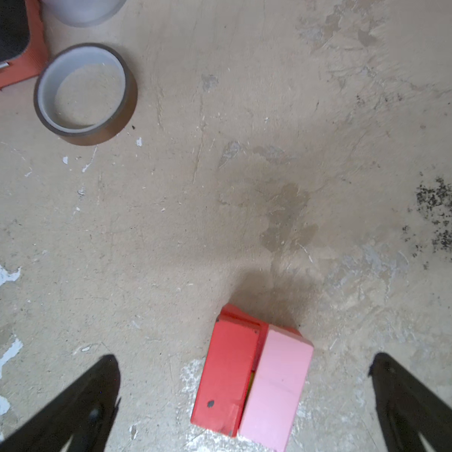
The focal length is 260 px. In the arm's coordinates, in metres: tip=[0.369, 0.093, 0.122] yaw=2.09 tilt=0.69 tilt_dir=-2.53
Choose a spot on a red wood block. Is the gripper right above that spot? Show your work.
Red wood block: at (226, 375)
Where the gripper would land: (249, 335)
Gap right in the image ≈ -0.015 m
Gap up in the image ≈ -0.022 m
Image right, in the arm's axes = (cos(yaw), sin(yaw)) = (cos(2.09), sin(2.09)) = (-0.496, 0.868)
Image up, in the arm's axes = (-sin(yaw), cos(yaw)) = (-0.868, -0.496)
Move = gap right * image right + gap up * image up = -0.015 * (-0.496, 0.868) + (-0.022) * (-0.868, -0.496) = (0.027, -0.002) m
Goal = tip + move = (0.369, 0.093) + (0.027, -0.002) = (0.396, 0.091) m
Distance to move = sqrt(0.027^2 + (-0.002)^2) = 0.027 m
Lined up (within 0.02 m)? 0.027 >= 0.02, so no
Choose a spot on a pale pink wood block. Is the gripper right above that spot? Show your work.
Pale pink wood block: at (277, 387)
Where the gripper would land: (249, 335)
Gap right in the image ≈ 0.016 m
Gap up in the image ≈ -0.028 m
Image right, in the arm's axes = (cos(yaw), sin(yaw)) = (cos(2.09), sin(2.09)) = (-0.496, 0.868)
Image up, in the arm's axes = (-sin(yaw), cos(yaw)) = (-0.868, -0.496)
Move = gap right * image right + gap up * image up = 0.016 * (-0.496, 0.868) + (-0.028) * (-0.868, -0.496) = (0.016, 0.028) m
Goal = tip + move = (0.369, 0.093) + (0.016, 0.028) = (0.385, 0.121) m
Distance to move = sqrt(0.016^2 + 0.028^2) = 0.032 m
Lined up (within 0.02 m)? 0.032 >= 0.02, so no
